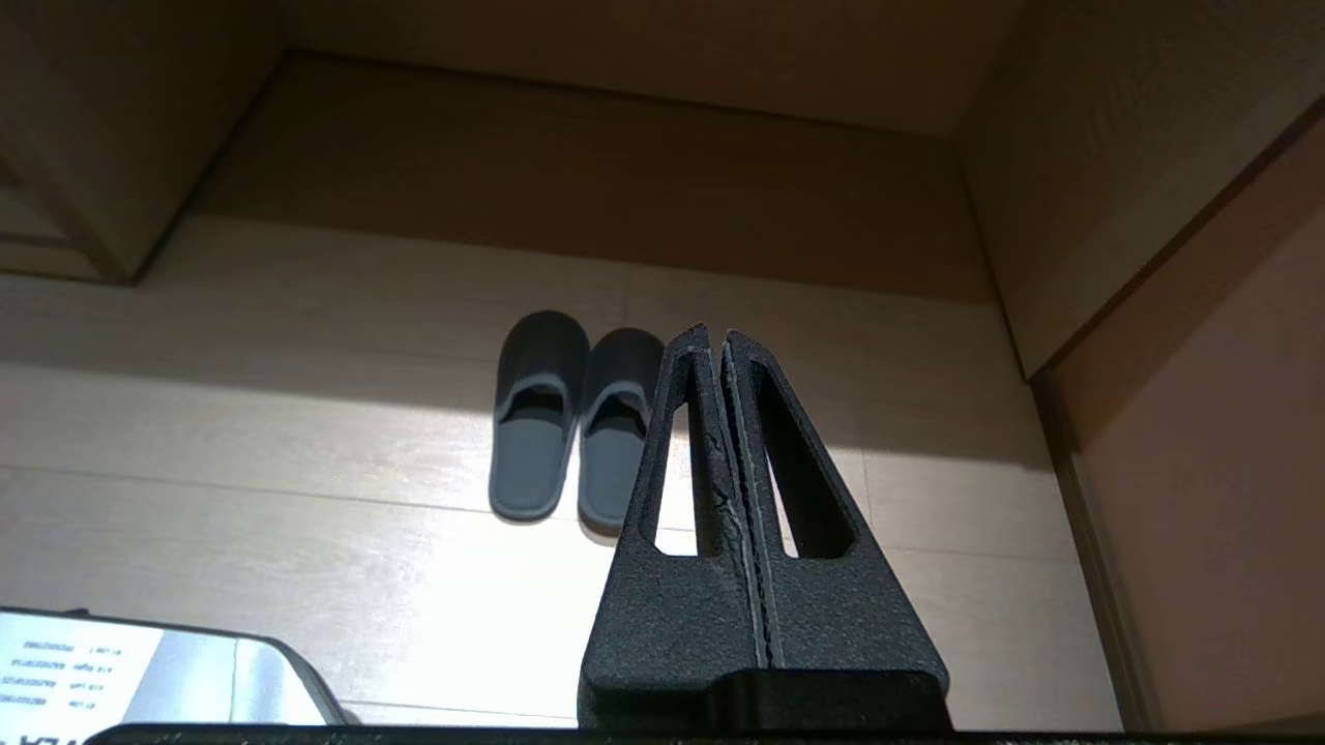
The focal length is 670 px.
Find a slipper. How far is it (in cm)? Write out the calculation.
Position in the image: (545, 350)
Endpoints: (495, 408), (575, 423)
Apparent size = sqrt((575 - 495)**2 + (423 - 408)**2) = 81 px
Real size ~ 9.3 cm
Distance = focal length * real size / apparent size = 670 * 9.3 / 81 = 76.9 cm
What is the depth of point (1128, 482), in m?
0.730
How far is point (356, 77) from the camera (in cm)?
109.2
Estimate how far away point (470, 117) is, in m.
1.072
